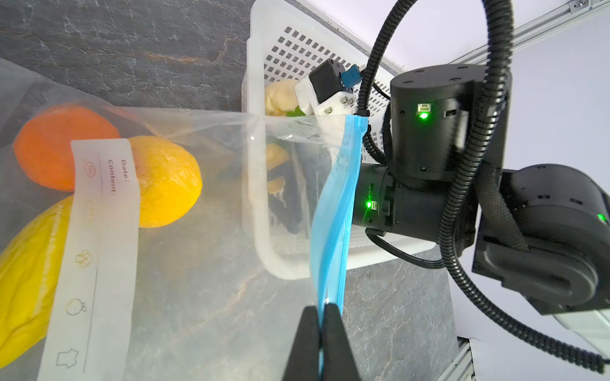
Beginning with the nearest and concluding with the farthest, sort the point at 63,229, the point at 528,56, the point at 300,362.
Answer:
the point at 300,362, the point at 63,229, the point at 528,56

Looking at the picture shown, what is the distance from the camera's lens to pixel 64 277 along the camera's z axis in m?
0.15

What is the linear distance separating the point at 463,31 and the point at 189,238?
0.73m

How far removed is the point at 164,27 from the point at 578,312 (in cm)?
42.9

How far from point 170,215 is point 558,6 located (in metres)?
0.86

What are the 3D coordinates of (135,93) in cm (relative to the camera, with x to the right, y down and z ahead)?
(-17.0, -9.1, 25.2)

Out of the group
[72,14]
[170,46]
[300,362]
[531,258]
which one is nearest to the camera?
[300,362]

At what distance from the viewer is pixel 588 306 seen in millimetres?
145

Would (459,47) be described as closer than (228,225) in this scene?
No

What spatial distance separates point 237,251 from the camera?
298 millimetres

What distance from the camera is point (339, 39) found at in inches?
12.20

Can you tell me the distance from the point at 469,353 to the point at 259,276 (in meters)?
0.70

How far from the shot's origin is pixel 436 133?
0.15m

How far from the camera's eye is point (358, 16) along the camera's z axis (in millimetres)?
518

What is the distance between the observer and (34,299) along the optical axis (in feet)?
0.50

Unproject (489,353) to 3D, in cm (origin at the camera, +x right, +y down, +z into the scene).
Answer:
(49.2, 40.3, 65.5)

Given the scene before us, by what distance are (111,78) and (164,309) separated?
0.698ft

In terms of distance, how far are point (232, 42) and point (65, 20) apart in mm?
165

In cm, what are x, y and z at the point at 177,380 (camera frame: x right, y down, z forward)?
(-11.8, 16.5, 24.4)

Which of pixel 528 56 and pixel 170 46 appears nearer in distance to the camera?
pixel 170 46

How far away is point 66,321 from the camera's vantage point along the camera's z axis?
15.2 centimetres

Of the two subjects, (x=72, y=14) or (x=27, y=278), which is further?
(x=72, y=14)

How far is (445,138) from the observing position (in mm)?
149
